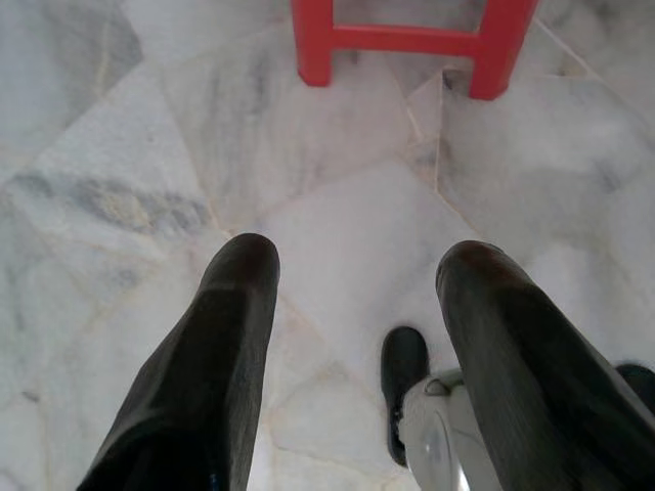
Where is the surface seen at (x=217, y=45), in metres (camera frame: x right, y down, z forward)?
(-0.207, -0.366, 0.756)

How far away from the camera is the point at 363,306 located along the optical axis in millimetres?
656

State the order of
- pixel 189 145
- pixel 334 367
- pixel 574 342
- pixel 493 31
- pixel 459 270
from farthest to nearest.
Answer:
pixel 189 145 → pixel 334 367 → pixel 493 31 → pixel 459 270 → pixel 574 342

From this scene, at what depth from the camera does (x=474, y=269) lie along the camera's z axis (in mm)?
88

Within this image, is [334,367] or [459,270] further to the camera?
[334,367]

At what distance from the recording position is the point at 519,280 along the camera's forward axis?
8.0 cm

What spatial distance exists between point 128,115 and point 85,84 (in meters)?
0.121

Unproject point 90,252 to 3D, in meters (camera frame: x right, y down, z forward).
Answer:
(-0.421, 0.013, 0.725)

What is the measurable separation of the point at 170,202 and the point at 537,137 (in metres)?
0.623

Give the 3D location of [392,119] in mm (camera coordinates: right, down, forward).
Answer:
(104, -211, 694)

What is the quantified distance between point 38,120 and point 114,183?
221mm

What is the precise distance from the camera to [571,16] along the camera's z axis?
2.264 feet

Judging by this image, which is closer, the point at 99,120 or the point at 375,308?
the point at 375,308

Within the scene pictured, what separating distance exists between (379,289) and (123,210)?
0.467 metres

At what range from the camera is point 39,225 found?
0.747 meters

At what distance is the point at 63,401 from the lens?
0.696 m

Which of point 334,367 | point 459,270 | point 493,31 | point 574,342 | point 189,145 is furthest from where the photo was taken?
point 189,145

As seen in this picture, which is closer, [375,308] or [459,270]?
[459,270]

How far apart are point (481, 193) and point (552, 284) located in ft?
0.577

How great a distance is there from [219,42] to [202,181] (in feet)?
0.871

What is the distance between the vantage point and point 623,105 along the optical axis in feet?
2.166

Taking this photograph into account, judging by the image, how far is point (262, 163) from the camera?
0.710m

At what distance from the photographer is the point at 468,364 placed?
0.088m
